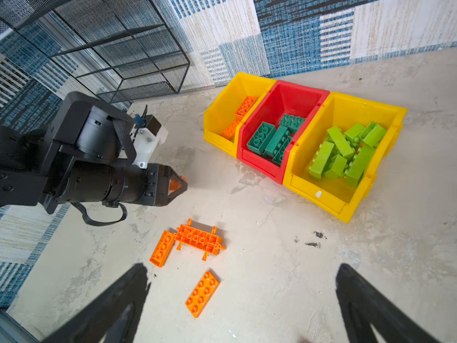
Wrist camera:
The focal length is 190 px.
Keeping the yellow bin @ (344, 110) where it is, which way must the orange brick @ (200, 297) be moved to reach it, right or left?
right

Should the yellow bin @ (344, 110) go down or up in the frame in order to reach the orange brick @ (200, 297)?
down

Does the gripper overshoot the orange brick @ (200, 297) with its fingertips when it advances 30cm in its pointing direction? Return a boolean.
true

